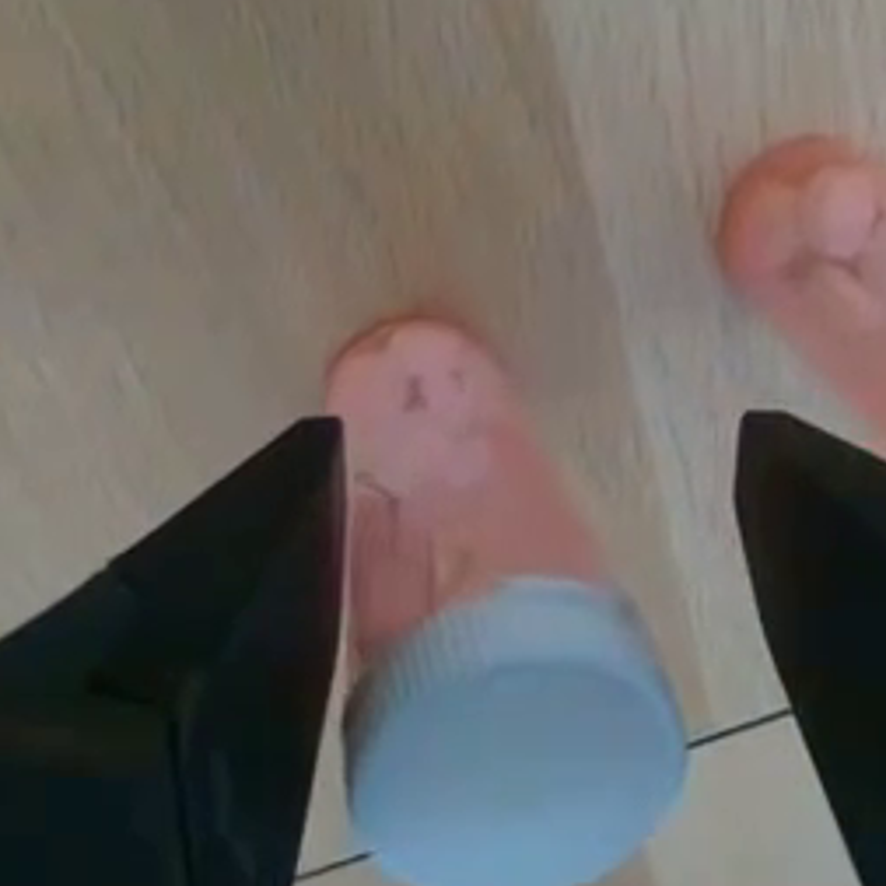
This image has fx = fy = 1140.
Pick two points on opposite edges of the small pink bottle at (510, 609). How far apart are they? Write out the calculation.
True size ≈ 2.2 cm
Edge pixels: (350, 616), (626, 604)
Size in the image = √((626 − 350)² + (616 − 604)²) = 276 px
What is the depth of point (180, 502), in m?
0.139
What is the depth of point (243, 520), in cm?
8.1
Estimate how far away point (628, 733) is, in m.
0.083
